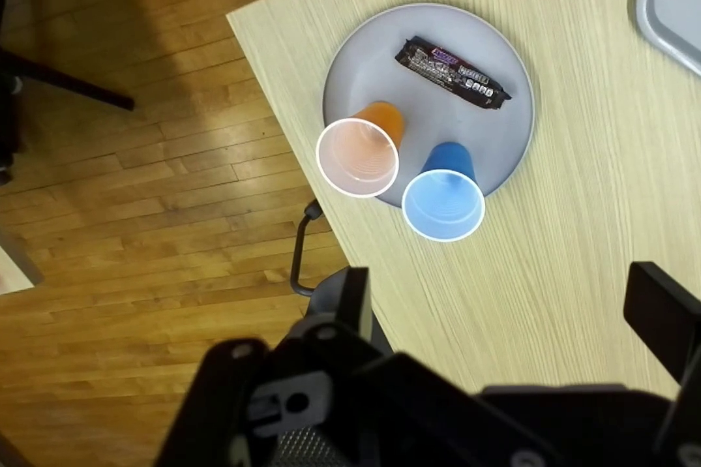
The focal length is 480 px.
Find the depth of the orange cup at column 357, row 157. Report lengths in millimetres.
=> Somewhere near 587mm.
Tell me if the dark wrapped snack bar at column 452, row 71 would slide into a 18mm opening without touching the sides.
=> No.
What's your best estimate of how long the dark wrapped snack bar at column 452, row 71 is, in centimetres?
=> I'd guess 13.4cm.
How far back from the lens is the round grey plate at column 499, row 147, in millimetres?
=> Close to 606mm.
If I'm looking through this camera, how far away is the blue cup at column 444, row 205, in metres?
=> It's roughly 0.616m from the lens.
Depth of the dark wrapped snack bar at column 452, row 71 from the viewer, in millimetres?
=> Roughly 559mm.
